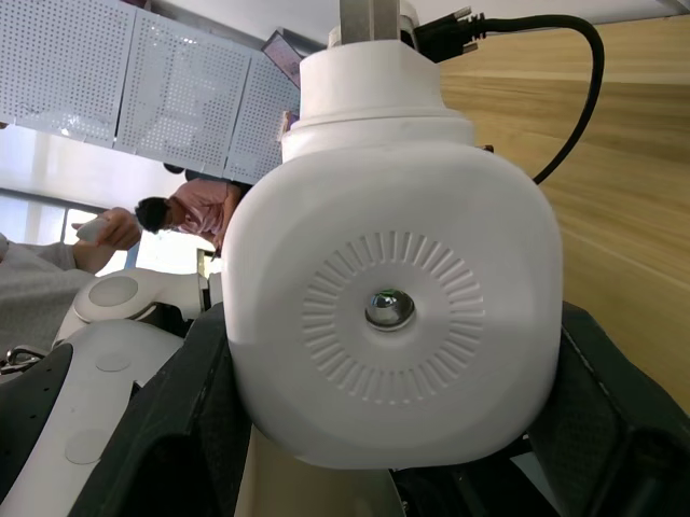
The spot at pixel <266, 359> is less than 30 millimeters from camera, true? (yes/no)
no
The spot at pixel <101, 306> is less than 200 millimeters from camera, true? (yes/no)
no
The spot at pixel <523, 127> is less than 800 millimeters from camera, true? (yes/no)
yes
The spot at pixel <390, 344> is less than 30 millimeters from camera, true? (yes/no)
no
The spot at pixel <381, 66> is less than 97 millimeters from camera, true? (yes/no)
yes
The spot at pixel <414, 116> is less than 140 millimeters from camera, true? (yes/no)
yes
